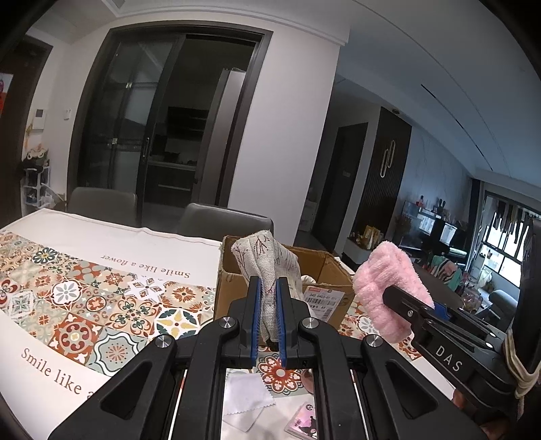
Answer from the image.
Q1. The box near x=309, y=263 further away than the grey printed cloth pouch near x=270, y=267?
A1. yes

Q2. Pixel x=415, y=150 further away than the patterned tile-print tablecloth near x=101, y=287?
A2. yes

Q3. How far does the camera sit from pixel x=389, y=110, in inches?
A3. 85.7 inches

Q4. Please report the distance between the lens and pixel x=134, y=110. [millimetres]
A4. 1225 millimetres

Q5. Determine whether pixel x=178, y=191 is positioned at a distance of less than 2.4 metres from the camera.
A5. no

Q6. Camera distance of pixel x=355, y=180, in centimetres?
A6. 271.9 centimetres

